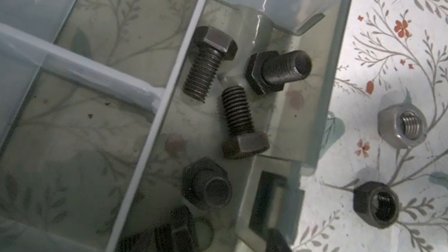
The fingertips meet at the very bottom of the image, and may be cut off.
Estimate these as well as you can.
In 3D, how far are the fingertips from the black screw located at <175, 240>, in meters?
0.027 m
